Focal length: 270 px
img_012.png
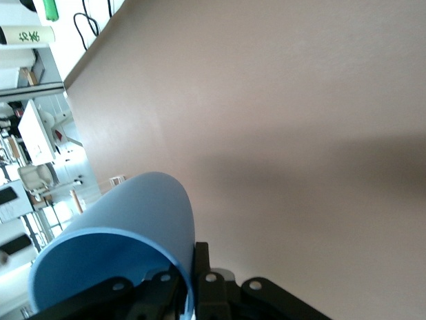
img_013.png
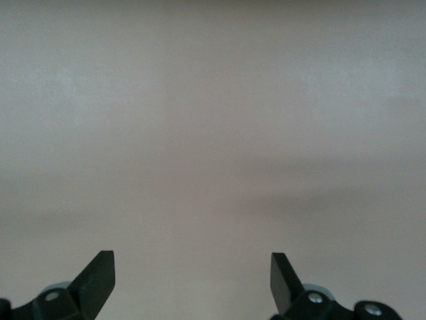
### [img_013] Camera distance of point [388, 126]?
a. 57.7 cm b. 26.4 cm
a

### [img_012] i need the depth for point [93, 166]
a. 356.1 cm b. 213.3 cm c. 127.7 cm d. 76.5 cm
c

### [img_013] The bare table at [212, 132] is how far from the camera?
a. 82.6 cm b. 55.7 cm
b

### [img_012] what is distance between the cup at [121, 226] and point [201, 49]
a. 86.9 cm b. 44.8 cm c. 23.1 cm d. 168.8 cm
b

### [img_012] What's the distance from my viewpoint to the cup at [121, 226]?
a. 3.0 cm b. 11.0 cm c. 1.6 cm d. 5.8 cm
b

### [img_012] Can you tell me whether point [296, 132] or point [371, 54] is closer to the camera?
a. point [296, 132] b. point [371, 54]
b

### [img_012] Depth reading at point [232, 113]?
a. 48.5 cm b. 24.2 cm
a

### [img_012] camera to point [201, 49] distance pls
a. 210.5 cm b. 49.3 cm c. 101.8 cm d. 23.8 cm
b

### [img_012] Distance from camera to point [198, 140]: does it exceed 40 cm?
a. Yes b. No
a

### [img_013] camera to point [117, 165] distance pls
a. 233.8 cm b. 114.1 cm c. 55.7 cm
c

